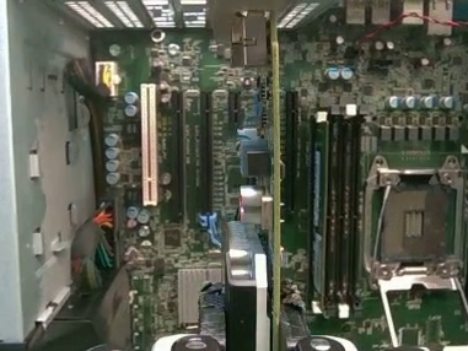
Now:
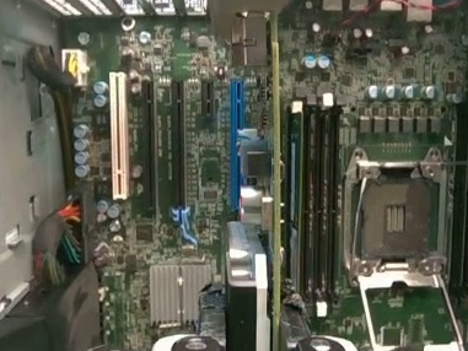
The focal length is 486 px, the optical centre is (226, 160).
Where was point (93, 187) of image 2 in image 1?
[124, 193]
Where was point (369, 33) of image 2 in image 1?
[390, 46]
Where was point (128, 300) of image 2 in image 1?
[156, 302]
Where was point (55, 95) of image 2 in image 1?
[89, 105]
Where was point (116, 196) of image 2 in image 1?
[146, 203]
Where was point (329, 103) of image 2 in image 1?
[352, 113]
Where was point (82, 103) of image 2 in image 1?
[113, 112]
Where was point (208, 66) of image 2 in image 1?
[234, 77]
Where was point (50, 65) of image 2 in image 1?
[88, 78]
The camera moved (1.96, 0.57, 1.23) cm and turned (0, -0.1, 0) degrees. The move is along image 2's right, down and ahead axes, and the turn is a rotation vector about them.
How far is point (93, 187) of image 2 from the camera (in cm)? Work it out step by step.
Match in image 1: (124, 193)
Lens distortion: small
With the camera's turn undone = (124, 193) rotated by (0, 0.1, 0) degrees = (125, 193)
Parallax in x = 125 − 93 = 32 px
Pixels from centre = 125 − 226 = -101 px
Depth = (focal length × move right − pixels from centre × move ahead) / parallax = (486 × 1.96 − (-101) × 1.23) / 32 = (952.56 − (-124.23)) / 32 = 1076.79 / 32 = 33.6 cm
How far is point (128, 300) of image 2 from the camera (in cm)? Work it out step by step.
Match in image 1: (156, 302)
Lens distortion: small
With the camera's turn undone = (156, 302) rotated by (0, 0.1, 0) degrees = (157, 302)
Parallax in x = 157 − 128 = 29 px
Pixels from centre = 157 − 226 = -69 px
Depth = (focal length × move right − pixels from centre × move ahead) / parallax = (486 × 1.96 − (-69) × 1.23) / 29 = (952.56 − (-84.87)) / 29 = 1037.43 / 29 = 35.8 cm
